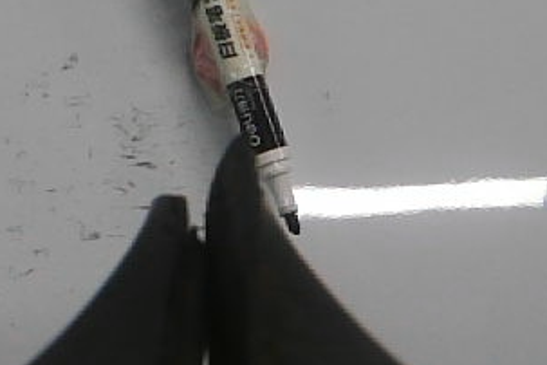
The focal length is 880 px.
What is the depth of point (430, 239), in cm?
33.3
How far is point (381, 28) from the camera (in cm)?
35.2
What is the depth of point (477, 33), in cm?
35.1
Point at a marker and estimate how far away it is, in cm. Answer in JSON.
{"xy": [230, 42], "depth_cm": 32.2}
